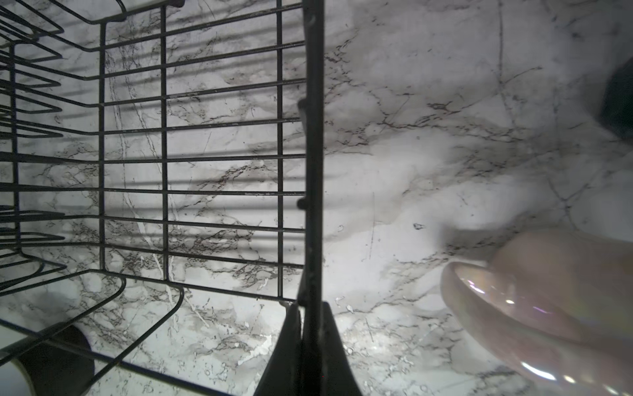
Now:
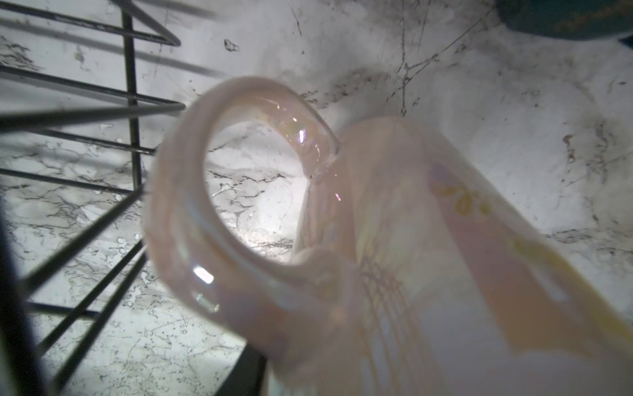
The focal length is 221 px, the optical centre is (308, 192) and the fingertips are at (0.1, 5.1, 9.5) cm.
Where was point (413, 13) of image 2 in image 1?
[551, 166]
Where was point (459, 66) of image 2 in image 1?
[612, 185]
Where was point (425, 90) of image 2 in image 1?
[590, 210]
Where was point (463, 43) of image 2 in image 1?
[607, 170]
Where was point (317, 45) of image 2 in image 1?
[482, 207]
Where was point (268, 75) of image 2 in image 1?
[450, 236]
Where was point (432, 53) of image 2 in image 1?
[582, 184]
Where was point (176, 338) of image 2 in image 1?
out of view
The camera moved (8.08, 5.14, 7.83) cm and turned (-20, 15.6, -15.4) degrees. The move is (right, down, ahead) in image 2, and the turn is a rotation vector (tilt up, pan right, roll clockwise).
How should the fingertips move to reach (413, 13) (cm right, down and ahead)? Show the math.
In image 1: (551, 166)
Lens distortion: small
With the camera's turn undone = (551, 166) rotated by (20, -15.6, 15.4) degrees = (462, 147)
Parallax in y = 147 - 13 = 134 px
Pixels from centre = 147 - 192 = -45 px
Depth = (focal length * move down - pixels from centre * move ahead) / parallax = (221 * 5.14 - (-45) * 7.83) / 134 = (1135.94 - (-352.35)) / 134 = 1488.29 / 134 = 11.1 cm
Right of the camera: about 5.3 cm
Down from the camera: about -8.4 cm
From the fingertips = (right, down, depth) - fingertips = (5.3, -8.4, 11.1) - (0.1, 5.1, 9.5) = (5.2, -13.5, 1.6) cm
Is that point where the fingertips would close? no
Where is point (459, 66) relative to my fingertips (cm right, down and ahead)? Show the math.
In image 1: (612, 185)
Lens distortion: small
With the camera's turn undone = (612, 185) rotated by (20, -15.6, 15.4) degrees = (488, 174)
Parallax in y = 174 - 66 = 108 px
Pixels from centre = 174 - 192 = -18 px
Depth = (focal length * move down - pixels from centre * move ahead) / parallax = (221 * 5.14 - (-18) * 7.83) / 108 = (1135.94 - (-140.94)) / 108 = 1276.88 / 108 = 11.8 cm
Right of the camera: about 8.1 cm
Down from the camera: about -6.2 cm
From the fingertips = (right, down, depth) - fingertips = (8.1, -6.2, 11.8) - (0.1, 5.1, 9.5) = (8.0, -11.3, 2.3) cm
Is that point where the fingertips would close? no
